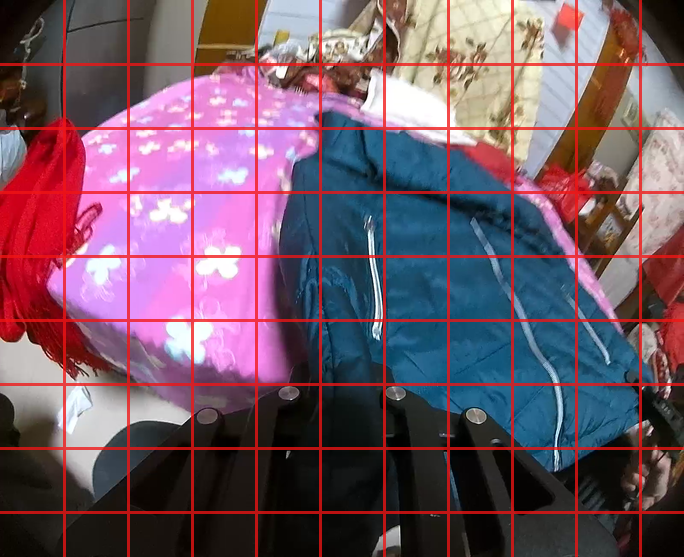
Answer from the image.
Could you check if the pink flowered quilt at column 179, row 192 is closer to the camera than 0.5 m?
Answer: Yes.
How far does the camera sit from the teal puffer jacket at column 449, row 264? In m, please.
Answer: 0.25 m.
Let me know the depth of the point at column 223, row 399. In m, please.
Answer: 0.17 m.
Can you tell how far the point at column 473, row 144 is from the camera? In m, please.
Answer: 0.75 m.
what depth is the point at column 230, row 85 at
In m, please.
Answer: 0.54 m.
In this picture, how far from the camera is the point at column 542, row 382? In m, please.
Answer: 0.17 m.
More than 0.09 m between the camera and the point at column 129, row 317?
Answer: Yes.
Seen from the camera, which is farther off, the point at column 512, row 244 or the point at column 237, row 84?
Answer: The point at column 237, row 84.
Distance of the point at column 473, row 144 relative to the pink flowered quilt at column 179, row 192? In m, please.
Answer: 0.91 m.
